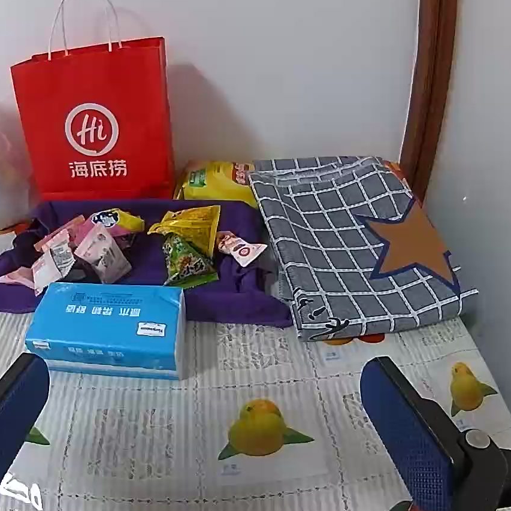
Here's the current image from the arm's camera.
In the depth comparison of the blue pack at (89, 329) and the red paper bag at (96, 118), the closer one is the blue pack.
